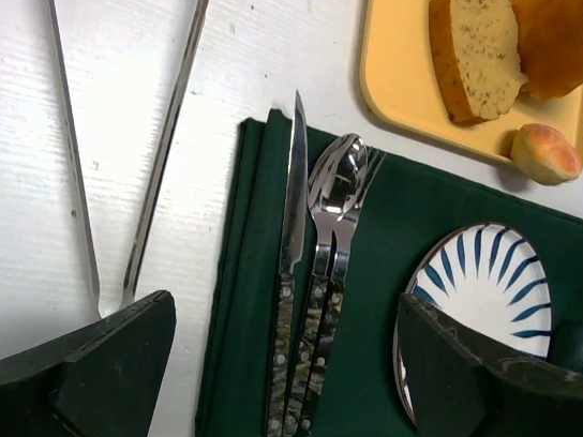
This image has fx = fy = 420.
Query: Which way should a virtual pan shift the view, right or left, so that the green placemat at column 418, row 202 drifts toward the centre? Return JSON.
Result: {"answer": "right"}
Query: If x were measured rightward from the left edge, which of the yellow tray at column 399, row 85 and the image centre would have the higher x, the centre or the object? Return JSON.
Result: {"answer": "the object"}
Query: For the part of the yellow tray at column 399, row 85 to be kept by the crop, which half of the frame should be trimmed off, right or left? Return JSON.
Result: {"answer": "left"}
